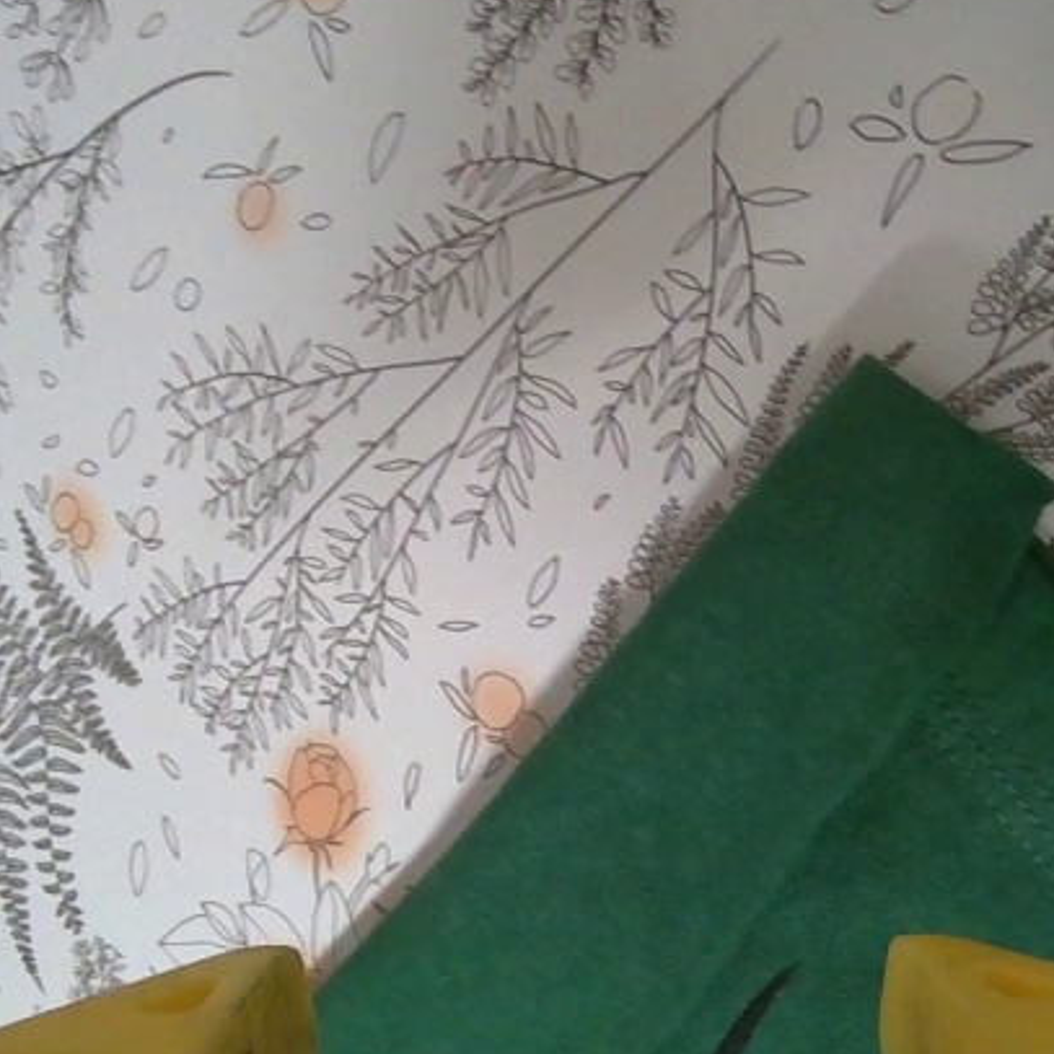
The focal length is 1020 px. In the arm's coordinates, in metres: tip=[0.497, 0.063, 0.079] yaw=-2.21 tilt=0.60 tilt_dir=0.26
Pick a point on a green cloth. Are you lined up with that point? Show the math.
Green cloth: at (874, 731)
Spot straight below the gripper: (775, 828)
Offset right in the picture ~ 0.014 m
Offset up in the picture ~ 0.015 m
Picture right, in the arm's axes = (cos(yaw), sin(yaw)) = (cos(-2.21), sin(-2.21)) = (-0.597, -0.803)
Picture up, in the arm's axes = (-sin(yaw), cos(yaw)) = (0.803, -0.597)
Move = offset right * picture right + offset up * picture up = 0.014 * (-0.597, -0.803) + 0.015 * (0.803, -0.597) = (0.004, -0.020) m
Goal = tip + move = (0.497, 0.063) + (0.004, -0.020) = (0.501, 0.043) m
Length of the move = sqrt(0.004**2 + (-0.020)**2) = 0.02040 m
Lined up (within 0.02 m)? 0.02040 >= 0.02, so no
